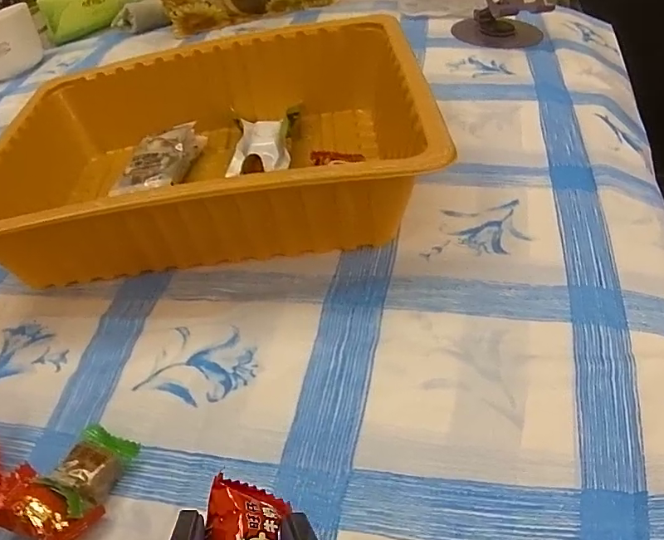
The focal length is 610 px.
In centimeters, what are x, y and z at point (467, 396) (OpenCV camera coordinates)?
(5.7, 5.1, 25.2)

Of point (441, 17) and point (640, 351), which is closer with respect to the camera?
point (640, 351)

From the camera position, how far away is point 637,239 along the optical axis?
0.32 m

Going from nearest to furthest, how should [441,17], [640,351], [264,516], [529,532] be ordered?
[264,516] < [529,532] < [640,351] < [441,17]

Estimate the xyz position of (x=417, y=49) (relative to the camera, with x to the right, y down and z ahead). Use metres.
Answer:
(0.081, -0.200, 0.536)

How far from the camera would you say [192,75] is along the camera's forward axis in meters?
0.44

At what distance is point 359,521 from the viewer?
21.4cm

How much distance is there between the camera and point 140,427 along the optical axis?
25.8 centimetres

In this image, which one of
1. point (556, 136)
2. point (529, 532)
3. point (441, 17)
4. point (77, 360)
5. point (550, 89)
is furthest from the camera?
point (441, 17)

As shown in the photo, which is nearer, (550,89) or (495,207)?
(495,207)

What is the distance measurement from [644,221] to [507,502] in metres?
0.20

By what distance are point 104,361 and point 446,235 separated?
19.0 cm

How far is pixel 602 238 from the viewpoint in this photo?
317 mm

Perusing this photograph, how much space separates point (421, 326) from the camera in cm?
28.4

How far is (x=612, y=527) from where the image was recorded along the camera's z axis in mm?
199

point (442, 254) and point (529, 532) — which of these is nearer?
point (529, 532)

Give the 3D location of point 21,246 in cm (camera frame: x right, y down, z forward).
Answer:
(-16.4, -1.7, 30.3)

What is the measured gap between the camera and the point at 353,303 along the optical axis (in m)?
0.30

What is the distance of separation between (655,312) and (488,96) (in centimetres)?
23.2

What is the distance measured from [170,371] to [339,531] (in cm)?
11.5

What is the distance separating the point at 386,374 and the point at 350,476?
52 millimetres

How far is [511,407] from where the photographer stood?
24.5 centimetres

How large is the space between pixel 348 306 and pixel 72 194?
240 millimetres
